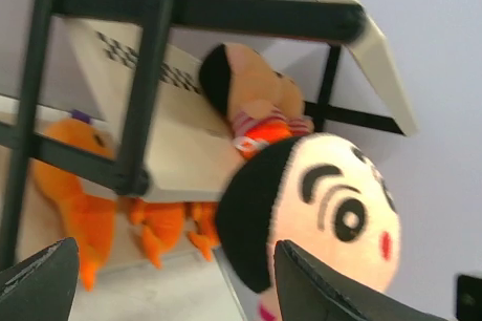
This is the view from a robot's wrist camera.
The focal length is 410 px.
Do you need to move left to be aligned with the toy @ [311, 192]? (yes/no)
no
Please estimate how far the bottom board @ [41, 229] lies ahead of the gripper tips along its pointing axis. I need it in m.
0.205 meters
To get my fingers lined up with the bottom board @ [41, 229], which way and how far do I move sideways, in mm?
181 millimeters left
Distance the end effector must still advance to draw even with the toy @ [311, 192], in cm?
6.0 centimeters
